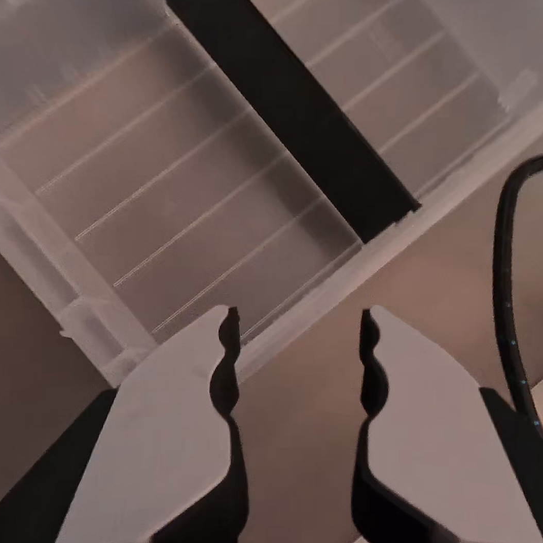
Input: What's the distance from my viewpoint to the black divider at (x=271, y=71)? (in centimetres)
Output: The black divider at (x=271, y=71) is at a depth of 21.4cm.
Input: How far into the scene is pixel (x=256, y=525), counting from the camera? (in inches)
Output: Along the camera's viewing axis, pixel (x=256, y=525) is 8.4in out.
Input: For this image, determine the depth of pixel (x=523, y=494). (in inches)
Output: Pixel (x=523, y=494) appears at a camera distance of 2.4in.
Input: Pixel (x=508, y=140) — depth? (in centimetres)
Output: Seen from the camera, pixel (x=508, y=140) lies at a depth of 16.7cm.
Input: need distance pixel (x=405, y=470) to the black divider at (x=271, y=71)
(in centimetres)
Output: The distance from pixel (x=405, y=470) to the black divider at (x=271, y=71) is 19.5cm.
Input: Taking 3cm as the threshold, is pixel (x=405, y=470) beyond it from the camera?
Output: Yes.
